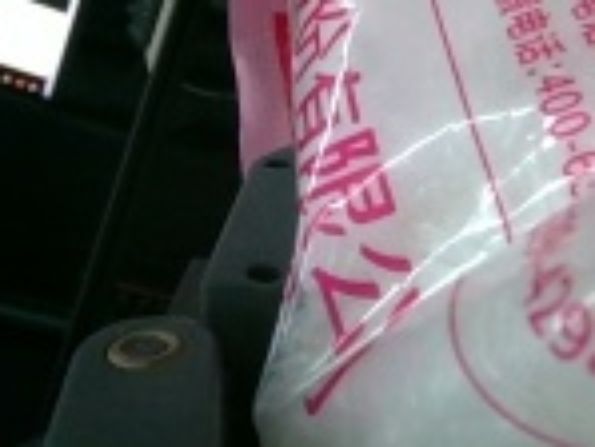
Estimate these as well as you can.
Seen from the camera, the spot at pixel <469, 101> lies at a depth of 3.5 inches.
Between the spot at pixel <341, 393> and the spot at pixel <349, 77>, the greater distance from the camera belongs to the spot at pixel <349, 77>.
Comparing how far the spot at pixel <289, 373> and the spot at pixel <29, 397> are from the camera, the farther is the spot at pixel <29, 397>.
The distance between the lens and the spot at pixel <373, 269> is 3.3 inches.
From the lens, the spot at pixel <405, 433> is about 2.8 inches away.
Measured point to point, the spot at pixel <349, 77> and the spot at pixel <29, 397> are 64.0 inches apart.
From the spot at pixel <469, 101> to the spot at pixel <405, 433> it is 1.4 inches.
